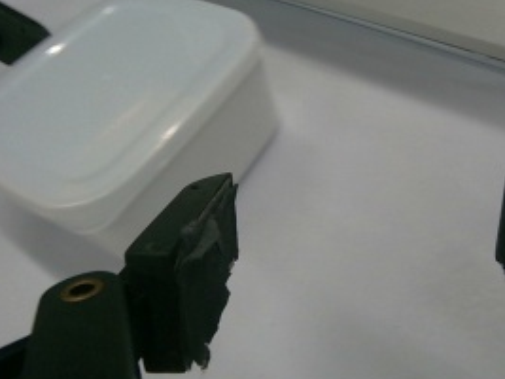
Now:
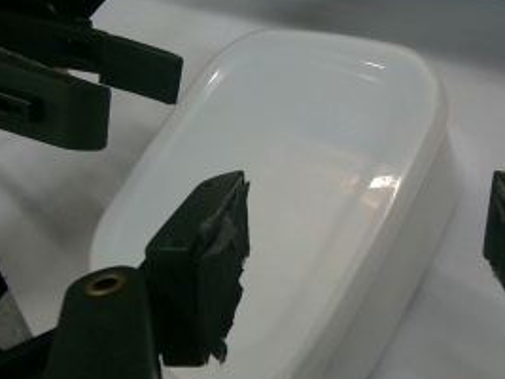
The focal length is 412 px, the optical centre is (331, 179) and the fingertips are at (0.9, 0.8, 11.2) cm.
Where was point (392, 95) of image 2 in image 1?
[221, 40]
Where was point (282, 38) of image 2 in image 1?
out of view
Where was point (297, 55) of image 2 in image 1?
[166, 9]
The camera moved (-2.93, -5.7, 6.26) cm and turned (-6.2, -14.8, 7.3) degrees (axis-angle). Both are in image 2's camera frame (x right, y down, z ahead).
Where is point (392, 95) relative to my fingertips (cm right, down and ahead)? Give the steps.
Match in image 1: (221, 40)
Lens distortion: small
Corrected for the turn = (221, 40) rotated by (6.2, 14.8, -7.3) degrees = (308, 4)
Shift in y = 4 - 95 = -91 px
Pixels from centre = 4 - 179 = -175 px
Depth = (focal length * move down - pixels from centre * move ahead) / shift = (412 * (-5.7) - (-175) * 6.26) / (-91) = (-2348.4 - (-1095.5)) / (-91) = -1252.9 / (-91) = 13.8 cm
Right of the camera = (x - centre x) * depth / focal length = (392 - 331) * 13.8 / 412 = 2.0 cm
Down from the camera = (y - centre y) * depth / focal length = (95 - 179) * 13.8 / 412 = -2.8 cm
Offset = (right, down, depth) - fingertips = (2.0, -2.8, 13.8) - (0.9, 0.8, 11.2) = (1.1, -3.6, 2.6) cm
Between the fingers? no
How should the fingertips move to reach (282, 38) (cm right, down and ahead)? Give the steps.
Match in image 1: out of view, so can't triangulate
Depth: about 16.4 cm
Right of the camera = (x - centre x) * depth / focal length = (282 - 331) * 16.4 / 412 = -2.0 cm
Down from the camera = (y - centre y) * depth / focal length = (38 - 179) * 16.4 / 412 = -5.6 cm
Offset = (right, down, depth) - fingertips = (-2.0, -5.6, 16.4) - (0.9, 0.8, 11.2) = (-2.9, -6.4, 5.2) cm
Between the fingers? no
